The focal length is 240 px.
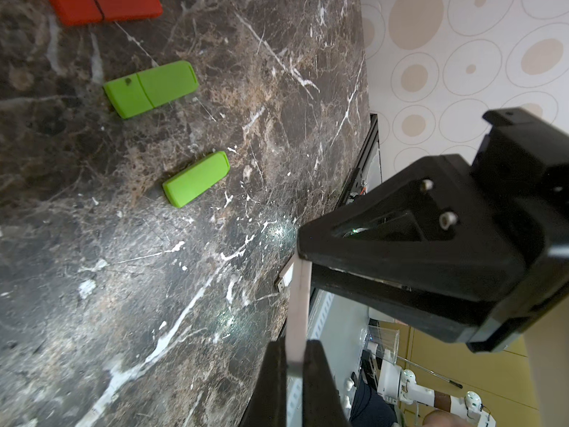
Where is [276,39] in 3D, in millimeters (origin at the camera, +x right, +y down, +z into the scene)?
(-8, -174, 262)

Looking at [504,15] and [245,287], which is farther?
[504,15]

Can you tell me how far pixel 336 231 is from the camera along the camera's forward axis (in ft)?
0.384

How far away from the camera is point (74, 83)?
0.126 metres

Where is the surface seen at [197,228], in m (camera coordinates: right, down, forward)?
(-0.068, 0.011, 0.195)

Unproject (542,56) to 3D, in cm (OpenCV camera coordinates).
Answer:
(49.9, -28.3, 45.5)

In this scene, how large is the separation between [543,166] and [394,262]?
0.180ft

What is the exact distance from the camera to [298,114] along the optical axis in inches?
12.23

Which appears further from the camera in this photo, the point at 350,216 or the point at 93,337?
the point at 93,337

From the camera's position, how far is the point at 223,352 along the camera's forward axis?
23.2cm

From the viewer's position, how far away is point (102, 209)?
140mm

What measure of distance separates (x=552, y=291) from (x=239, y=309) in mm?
223

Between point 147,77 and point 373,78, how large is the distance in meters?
0.607

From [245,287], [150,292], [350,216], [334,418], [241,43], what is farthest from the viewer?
[245,287]

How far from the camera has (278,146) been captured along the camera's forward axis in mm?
281

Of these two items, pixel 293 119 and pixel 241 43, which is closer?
pixel 241 43

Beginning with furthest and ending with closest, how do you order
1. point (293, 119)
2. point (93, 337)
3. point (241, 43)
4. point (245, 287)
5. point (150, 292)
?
point (293, 119), point (245, 287), point (241, 43), point (150, 292), point (93, 337)

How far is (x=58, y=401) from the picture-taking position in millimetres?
130

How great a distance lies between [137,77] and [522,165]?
7.32 inches

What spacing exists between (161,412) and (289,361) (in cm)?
15.9

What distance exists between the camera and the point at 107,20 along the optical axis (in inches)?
5.22

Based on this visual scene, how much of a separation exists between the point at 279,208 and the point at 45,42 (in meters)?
0.216

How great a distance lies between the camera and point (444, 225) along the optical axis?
9.8 centimetres
